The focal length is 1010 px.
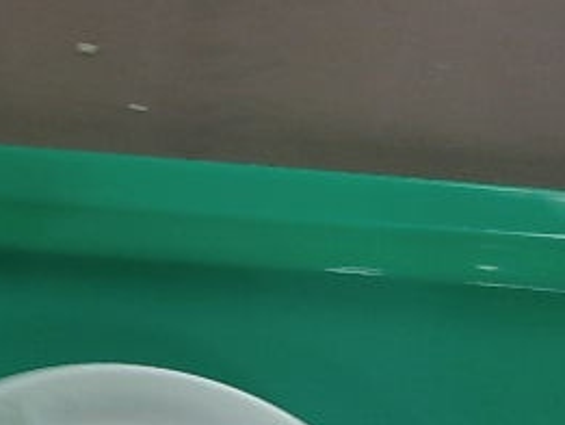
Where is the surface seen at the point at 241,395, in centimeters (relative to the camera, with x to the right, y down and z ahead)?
(-1.1, 4.9, 27.4)

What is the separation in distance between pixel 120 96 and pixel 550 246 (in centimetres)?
12.9

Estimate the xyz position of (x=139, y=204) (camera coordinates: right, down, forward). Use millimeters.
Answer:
(-38, -2, 263)

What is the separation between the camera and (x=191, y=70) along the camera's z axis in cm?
30.3

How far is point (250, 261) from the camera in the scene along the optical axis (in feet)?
0.97

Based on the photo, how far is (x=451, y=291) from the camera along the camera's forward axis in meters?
0.31

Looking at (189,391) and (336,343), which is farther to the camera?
(336,343)

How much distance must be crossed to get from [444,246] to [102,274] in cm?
9.7

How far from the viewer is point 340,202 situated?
0.27 m

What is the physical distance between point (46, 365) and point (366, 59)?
13.4 cm

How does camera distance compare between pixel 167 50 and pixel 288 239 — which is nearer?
pixel 288 239

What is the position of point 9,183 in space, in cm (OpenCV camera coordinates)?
(-7.1, -0.7, 25.7)

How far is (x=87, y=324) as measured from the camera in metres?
0.29

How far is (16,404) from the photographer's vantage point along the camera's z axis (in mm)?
262

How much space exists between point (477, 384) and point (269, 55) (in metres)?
0.12

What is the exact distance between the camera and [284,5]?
0.31 metres

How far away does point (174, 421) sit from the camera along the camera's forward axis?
282mm

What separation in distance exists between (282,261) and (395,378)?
0.05m

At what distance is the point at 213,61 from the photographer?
0.30 m

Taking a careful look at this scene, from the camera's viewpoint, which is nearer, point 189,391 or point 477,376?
point 189,391
